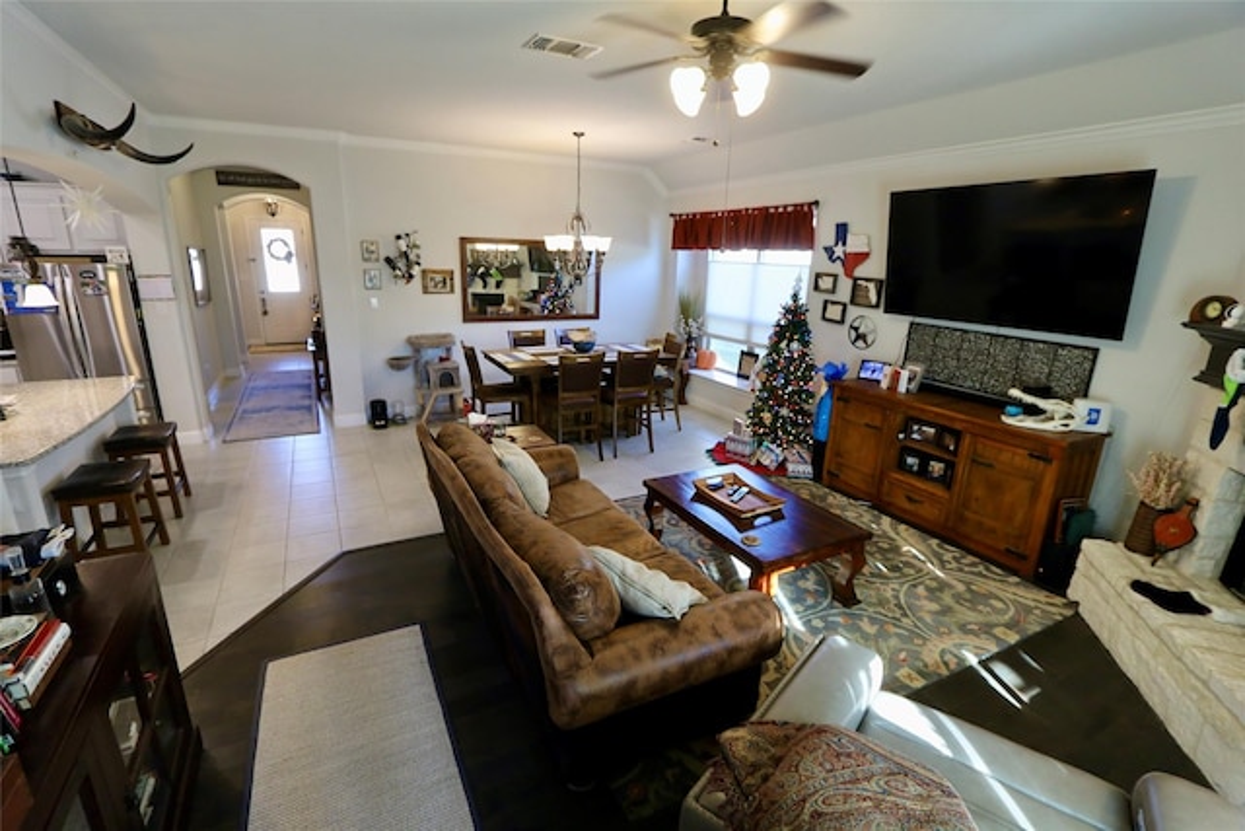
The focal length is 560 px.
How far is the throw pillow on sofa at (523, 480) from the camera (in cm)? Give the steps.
Edge pixels: (494, 438), (547, 516)
Actual span ≈ 47.1 cm
Span in pixels = √((547 - 494)² + (516 - 438)²) = 94 px
Distance from the camera = focal length × actual span / span in pixels = 560 × 47.1 / 94 = 280.6 cm
